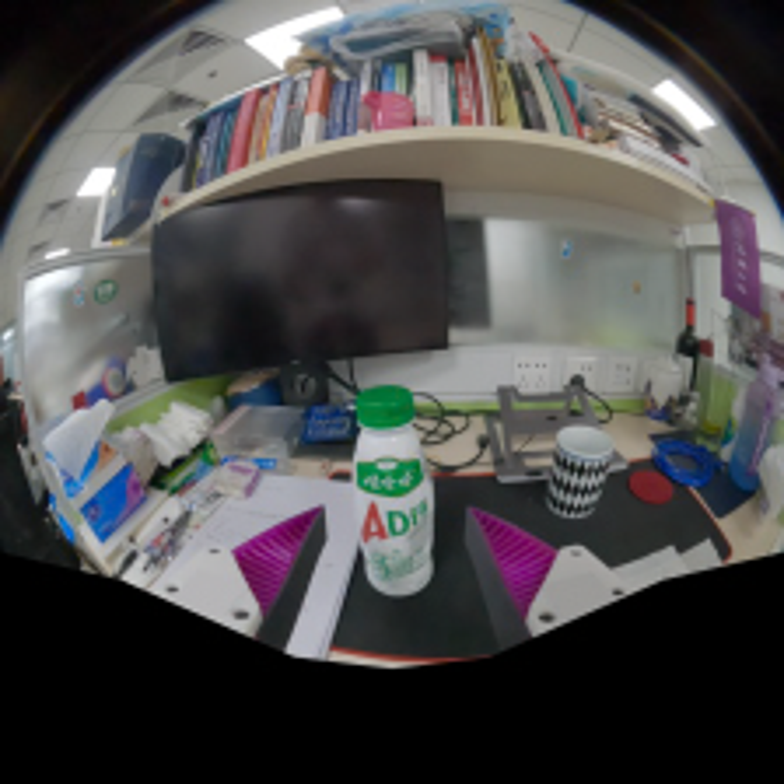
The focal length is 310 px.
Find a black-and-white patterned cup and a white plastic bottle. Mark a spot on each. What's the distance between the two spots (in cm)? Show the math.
Black-and-white patterned cup: pixel (582, 477), depth: about 28.9 cm
White plastic bottle: pixel (390, 516), depth: about 20.4 cm
Gap across the image: about 21.7 cm
Depth gap = 28.9 - 20.4 = 8.5 cm
Total distance = sqrt(gap across the image^2 + depth gap^2) = sqrt(21.7^2 + 8.5^2) = 23.3 cm
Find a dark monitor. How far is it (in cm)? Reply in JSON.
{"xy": [309, 281], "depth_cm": 48.1}
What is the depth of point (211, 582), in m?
0.067
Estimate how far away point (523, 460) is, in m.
0.437
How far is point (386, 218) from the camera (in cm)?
46.4
